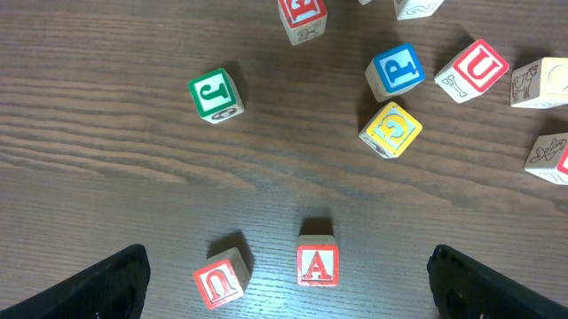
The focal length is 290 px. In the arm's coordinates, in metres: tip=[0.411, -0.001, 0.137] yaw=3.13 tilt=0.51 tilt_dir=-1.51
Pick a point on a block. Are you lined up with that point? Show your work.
Block: pixel (317, 265)
Spot straight below the gripper: (291, 209)
Error right in the image ~ 0.019 m
Error up in the image ~ -0.036 m
Image right, in the arm's axes = (cos(yaw), sin(yaw)) = (cos(3.13), sin(3.13)) = (-1.000, 0.012)
Image up, in the arm's axes = (-sin(yaw), cos(yaw)) = (-0.012, -1.000)
Move = error right * image right + error up * image up = 0.019 * (-1.000, 0.012) + (-0.036) * (-0.012, -1.000) = (-0.019, 0.036) m
Goal = tip + move = (0.411, -0.001) + (-0.019, 0.036) = (0.392, 0.035) m
Distance to move = sqrt((-0.019)**2 + 0.036**2) = 0.041 m
Lined up (within 0.02 m)? 0.041 >= 0.02, so no
